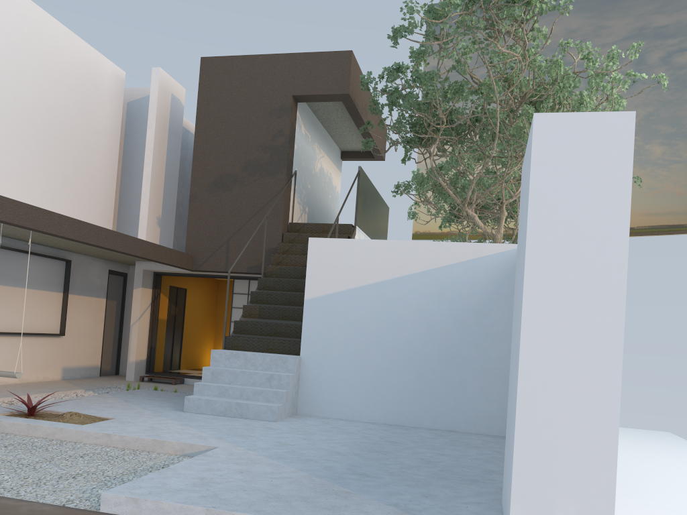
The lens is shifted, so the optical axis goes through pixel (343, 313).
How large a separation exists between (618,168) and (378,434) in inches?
161

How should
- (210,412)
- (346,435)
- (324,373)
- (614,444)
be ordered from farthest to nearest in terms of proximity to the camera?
(324,373), (210,412), (346,435), (614,444)

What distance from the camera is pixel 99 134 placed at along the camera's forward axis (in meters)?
10.7

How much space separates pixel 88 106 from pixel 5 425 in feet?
22.2

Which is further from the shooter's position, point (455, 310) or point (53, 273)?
point (53, 273)

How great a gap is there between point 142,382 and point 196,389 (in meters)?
3.88

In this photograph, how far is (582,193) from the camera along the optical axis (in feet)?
9.78

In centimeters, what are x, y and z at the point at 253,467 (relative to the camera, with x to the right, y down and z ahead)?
(-67, 115, 442)

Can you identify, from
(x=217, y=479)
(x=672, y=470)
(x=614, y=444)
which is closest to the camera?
(x=614, y=444)

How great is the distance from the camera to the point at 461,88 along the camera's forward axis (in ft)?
25.9

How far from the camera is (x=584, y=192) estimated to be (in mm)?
2980

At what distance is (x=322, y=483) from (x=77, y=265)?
311 inches

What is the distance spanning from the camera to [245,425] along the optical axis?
6324 mm

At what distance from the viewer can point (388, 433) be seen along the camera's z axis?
646 cm

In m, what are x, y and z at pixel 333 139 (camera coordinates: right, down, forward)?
(-0.21, -3.70, 12.62)

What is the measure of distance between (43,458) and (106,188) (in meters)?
7.39

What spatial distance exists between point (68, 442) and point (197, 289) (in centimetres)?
772

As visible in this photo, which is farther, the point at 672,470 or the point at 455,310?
the point at 672,470

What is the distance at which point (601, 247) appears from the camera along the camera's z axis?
116 inches

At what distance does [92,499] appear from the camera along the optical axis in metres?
3.74

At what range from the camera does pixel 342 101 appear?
33.1 ft

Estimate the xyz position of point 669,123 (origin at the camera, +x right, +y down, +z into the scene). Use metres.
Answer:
(9.92, -5.79, 18.01)

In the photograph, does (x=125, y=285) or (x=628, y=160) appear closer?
(x=628, y=160)
